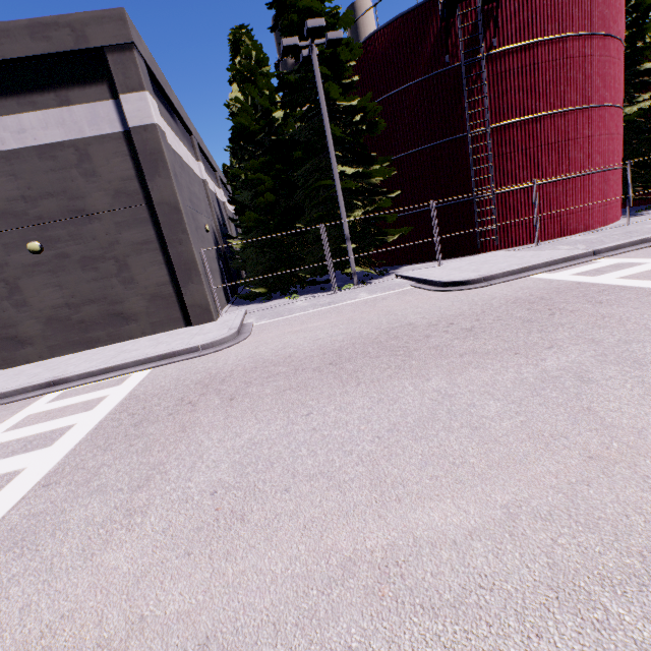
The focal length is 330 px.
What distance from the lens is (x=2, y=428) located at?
7.20 metres

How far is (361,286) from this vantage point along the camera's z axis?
15.0 meters

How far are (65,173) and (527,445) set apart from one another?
15.7 metres

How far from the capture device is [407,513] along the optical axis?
2.93 meters

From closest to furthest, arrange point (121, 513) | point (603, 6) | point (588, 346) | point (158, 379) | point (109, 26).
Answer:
point (121, 513) < point (588, 346) < point (158, 379) < point (109, 26) < point (603, 6)

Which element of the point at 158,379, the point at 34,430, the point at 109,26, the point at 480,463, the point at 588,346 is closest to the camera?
the point at 480,463

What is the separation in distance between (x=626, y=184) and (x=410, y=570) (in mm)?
29310

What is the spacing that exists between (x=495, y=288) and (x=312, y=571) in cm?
985

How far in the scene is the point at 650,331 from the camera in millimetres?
5332

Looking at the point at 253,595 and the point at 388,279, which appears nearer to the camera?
the point at 253,595

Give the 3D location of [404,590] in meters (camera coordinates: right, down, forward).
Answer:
(0.56, 1.89, 2.32)

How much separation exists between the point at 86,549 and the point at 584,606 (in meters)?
4.25

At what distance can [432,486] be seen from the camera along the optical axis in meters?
3.16

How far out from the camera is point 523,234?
17.2m

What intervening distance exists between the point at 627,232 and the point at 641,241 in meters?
4.04

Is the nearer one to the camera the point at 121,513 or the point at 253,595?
the point at 253,595

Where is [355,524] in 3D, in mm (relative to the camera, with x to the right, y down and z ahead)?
(270, 1792, 2934)

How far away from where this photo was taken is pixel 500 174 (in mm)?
16594

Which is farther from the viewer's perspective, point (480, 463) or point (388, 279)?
point (388, 279)

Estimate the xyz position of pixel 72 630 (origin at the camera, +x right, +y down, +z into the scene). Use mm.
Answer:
(-1969, 2373, 2535)

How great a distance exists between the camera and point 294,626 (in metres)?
2.24

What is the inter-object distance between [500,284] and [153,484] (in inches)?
422

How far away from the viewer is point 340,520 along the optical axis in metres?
3.01
